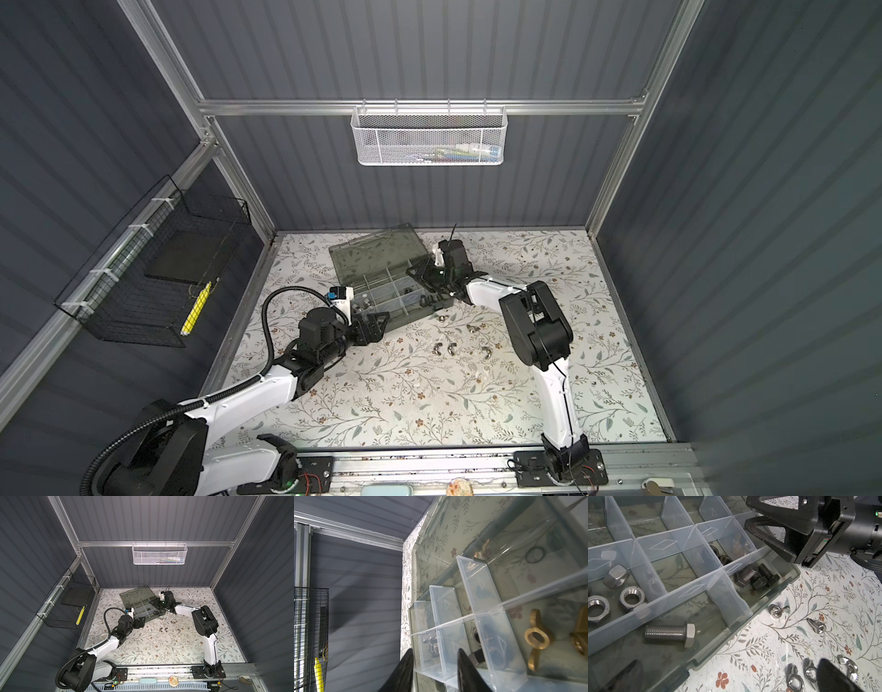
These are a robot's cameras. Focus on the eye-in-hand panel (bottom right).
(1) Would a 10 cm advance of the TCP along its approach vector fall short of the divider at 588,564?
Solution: no
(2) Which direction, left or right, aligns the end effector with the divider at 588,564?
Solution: left
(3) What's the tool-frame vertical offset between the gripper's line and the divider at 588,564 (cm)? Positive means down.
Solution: -2.0
